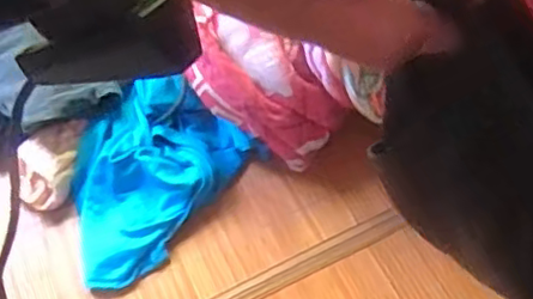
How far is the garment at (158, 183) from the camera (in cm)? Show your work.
Endpoints: (235, 124), (83, 283)
Physical span ≈ 23.8 cm
Span in the image = √((235 - 83)² + (283 - 124)²) = 220 px
Focal length ≈ 690 px
Depth = focal length × physical span / span in the image = 690 × 23.8 / 220 = 74.6 cm
